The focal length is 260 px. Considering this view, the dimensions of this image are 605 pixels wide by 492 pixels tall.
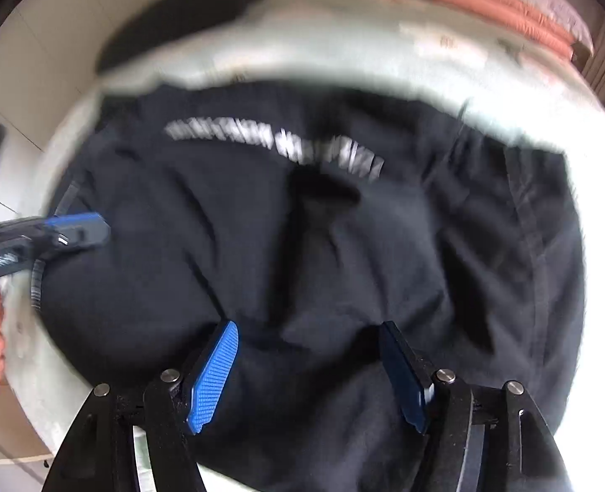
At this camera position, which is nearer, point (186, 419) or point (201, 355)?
point (186, 419)

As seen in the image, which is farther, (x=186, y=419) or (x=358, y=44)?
(x=358, y=44)

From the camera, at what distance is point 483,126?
0.728 feet

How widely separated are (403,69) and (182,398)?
0.392 meters

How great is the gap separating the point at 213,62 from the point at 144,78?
171mm

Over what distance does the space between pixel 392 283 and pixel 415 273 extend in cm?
1.4

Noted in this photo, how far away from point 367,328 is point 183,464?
0.096m

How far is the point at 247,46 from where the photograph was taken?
0.331 meters

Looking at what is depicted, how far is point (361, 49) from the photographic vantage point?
11.58 inches

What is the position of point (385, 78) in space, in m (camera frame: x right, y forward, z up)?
(0.102, 0.261, 0.210)

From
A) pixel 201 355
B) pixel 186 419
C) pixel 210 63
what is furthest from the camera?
pixel 210 63

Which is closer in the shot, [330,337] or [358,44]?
[330,337]

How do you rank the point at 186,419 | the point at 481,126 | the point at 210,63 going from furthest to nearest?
1. the point at 210,63
2. the point at 481,126
3. the point at 186,419

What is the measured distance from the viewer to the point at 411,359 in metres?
0.080

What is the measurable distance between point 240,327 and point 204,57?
456 millimetres

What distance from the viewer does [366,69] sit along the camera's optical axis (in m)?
0.271

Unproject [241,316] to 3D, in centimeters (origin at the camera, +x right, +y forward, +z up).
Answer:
(-2.9, 11.6, -3.3)

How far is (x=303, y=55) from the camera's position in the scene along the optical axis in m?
0.297

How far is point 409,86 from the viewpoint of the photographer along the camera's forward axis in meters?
0.252

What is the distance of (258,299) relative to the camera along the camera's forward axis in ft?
0.390

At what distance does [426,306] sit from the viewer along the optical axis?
116 millimetres

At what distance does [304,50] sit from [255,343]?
15.23 inches

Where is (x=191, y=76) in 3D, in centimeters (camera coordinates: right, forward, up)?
(-17.5, 31.6, 27.0)
